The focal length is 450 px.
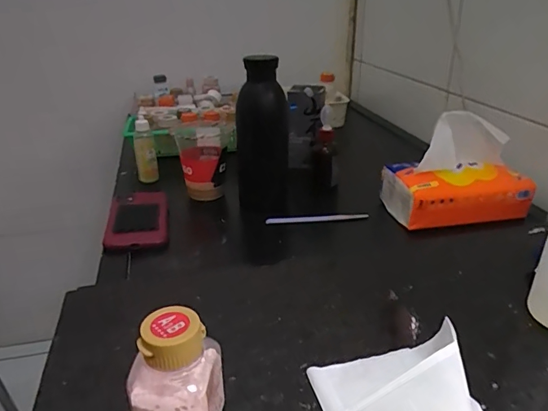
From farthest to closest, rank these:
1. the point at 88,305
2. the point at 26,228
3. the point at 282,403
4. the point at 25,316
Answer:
1. the point at 25,316
2. the point at 26,228
3. the point at 88,305
4. the point at 282,403

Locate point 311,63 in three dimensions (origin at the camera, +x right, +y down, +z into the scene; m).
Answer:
(0.091, -0.346, 1.104)

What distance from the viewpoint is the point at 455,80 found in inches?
31.19

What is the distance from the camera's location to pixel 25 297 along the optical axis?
1499 millimetres

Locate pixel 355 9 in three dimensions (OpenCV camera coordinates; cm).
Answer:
(20.2, -48.8, 112.5)

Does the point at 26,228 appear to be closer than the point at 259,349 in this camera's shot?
No

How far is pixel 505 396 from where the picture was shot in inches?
10.60

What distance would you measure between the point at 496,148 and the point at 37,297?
1472 millimetres

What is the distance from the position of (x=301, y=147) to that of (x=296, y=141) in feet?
0.04

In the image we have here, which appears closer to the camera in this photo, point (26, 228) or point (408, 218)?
point (408, 218)

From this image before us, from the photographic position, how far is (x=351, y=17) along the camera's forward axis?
1124 mm

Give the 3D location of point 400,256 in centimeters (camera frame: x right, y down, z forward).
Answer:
(12.3, 4.9, 43.9)

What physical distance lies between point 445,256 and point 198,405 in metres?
0.30

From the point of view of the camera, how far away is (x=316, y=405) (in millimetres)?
264

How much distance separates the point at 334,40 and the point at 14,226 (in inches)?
40.40

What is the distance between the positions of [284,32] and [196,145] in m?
0.51

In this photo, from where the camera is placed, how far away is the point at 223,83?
111.1 cm

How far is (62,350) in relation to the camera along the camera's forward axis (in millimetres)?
313

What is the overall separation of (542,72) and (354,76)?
0.60m

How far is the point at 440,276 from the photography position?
1.297ft

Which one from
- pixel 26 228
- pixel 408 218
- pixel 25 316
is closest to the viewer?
pixel 408 218

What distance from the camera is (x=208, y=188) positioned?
2.234ft

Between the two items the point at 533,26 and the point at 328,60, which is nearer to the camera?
the point at 533,26
